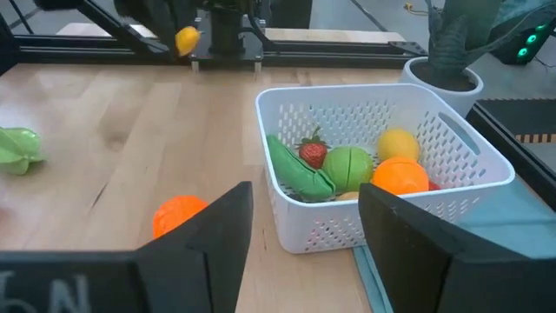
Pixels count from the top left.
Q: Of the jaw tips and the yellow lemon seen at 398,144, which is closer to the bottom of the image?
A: The jaw tips are nearer the bottom of the image than the yellow lemon seen at 398,144.
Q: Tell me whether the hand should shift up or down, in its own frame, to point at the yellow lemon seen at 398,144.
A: Go down.
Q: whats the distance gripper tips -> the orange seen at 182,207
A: My estimate: 160 millimeters.
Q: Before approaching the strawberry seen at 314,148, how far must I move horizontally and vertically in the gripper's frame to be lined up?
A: It's 29 millimeters right and 46 millimeters down.
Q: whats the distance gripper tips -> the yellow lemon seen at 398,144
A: My estimate: 235 millimeters.
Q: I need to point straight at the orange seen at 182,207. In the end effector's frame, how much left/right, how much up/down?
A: It's 91 millimeters left and 70 millimeters down.
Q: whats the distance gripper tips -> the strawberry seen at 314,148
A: My estimate: 200 millimeters.
